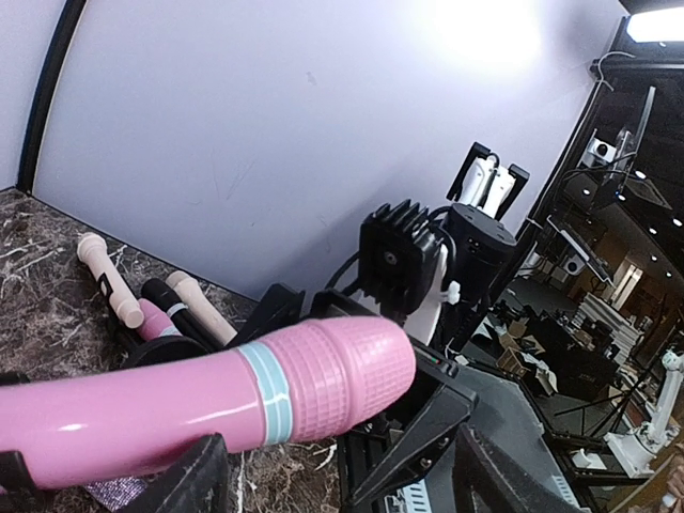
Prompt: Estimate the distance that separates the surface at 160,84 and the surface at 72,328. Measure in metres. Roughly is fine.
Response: Looks like 0.44 m.

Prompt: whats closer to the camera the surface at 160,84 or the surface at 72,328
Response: The surface at 72,328.

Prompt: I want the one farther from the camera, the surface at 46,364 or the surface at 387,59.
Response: The surface at 387,59, I'd say.

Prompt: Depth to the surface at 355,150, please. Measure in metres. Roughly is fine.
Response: 0.62 m from the camera.

